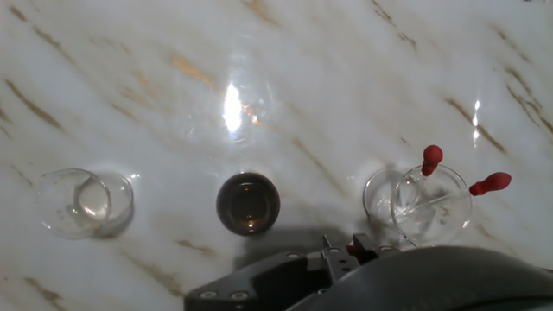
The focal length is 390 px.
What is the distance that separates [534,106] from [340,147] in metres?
0.226

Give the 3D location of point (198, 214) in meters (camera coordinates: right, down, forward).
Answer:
(-0.086, 0.059, 0.401)

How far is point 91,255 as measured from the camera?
0.390 meters

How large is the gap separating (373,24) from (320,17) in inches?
2.31

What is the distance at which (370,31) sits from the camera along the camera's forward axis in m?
0.421

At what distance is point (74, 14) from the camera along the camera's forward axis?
38.9cm

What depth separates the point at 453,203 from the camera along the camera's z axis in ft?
1.328

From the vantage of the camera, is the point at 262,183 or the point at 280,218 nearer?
the point at 262,183

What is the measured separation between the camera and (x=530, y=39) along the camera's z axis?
0.438 metres

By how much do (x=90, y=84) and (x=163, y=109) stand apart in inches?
2.95

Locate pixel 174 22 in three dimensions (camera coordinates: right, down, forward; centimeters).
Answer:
(-10.9, -13.8, 40.0)

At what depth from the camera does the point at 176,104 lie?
400mm

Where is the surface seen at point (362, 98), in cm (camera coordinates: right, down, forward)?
(8.6, -6.4, 42.0)

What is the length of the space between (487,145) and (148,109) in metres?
0.366

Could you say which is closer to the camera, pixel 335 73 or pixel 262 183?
pixel 262 183

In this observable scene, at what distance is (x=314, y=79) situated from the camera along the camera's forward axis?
414mm

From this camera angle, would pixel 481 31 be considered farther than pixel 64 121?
Yes

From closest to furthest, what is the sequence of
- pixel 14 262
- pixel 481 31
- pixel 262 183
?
pixel 262 183
pixel 14 262
pixel 481 31

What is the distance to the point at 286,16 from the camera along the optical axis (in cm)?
41.2

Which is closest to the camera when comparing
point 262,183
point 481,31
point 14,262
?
point 262,183

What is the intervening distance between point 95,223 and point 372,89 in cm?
31.6

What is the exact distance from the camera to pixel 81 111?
0.390 metres

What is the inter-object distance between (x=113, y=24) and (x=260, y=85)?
158 mm
